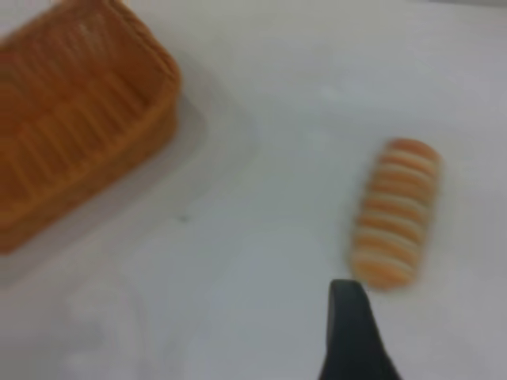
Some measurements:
1. How long is the long bread please? Use centimeters.
13.9 centimeters
2. How wide does the long bread measure? Use centimeters.
6.2 centimeters
